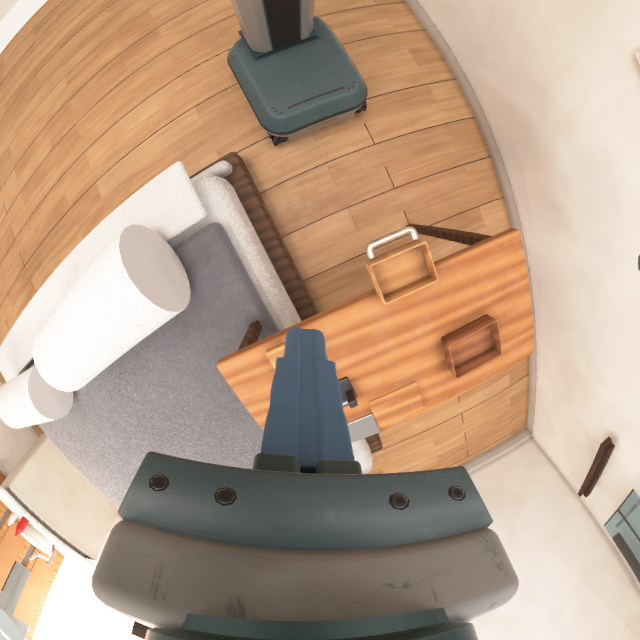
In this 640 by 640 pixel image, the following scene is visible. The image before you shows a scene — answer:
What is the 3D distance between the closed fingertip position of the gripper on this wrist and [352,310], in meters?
0.464

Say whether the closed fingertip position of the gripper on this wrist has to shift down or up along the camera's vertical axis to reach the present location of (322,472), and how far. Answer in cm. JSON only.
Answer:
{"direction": "down", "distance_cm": 2.8}

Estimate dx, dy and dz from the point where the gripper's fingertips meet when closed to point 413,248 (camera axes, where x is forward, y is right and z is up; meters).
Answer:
(0.408, 0.212, 0.168)

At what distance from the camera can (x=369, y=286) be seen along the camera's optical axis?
4.635 feet

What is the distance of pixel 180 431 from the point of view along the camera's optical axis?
1.111 m

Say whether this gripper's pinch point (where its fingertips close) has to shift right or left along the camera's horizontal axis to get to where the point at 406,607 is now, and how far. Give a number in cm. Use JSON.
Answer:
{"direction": "right", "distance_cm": 2.3}

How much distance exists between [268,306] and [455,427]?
66.10 inches

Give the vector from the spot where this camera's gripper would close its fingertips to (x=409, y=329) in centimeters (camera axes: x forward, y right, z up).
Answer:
(48.1, 22.2, -1.0)

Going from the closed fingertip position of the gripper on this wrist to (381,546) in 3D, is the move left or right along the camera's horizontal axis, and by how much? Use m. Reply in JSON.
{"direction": "right", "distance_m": 0.021}

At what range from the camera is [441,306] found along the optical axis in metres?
0.631

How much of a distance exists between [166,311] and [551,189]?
1.572 m

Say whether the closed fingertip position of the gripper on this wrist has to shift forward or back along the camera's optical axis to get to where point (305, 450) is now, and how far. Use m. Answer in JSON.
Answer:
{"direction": "back", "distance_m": 0.090}

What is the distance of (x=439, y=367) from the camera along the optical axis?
2.275 ft

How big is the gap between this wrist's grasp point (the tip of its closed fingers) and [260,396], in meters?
0.577

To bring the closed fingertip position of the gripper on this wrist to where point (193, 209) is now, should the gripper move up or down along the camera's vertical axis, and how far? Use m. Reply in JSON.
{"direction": "up", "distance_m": 0.359}

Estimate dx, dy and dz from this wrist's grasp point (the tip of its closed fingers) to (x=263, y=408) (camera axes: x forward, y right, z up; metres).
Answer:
(0.542, -0.140, -0.221)

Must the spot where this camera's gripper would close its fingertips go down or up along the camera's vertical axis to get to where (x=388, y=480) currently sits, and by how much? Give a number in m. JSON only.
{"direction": "down", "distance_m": 0.025}

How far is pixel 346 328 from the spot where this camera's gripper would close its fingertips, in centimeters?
47.6

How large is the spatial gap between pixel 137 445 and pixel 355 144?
1.855 metres

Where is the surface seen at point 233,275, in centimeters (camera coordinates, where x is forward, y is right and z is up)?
(87.9, -28.1, 14.4)
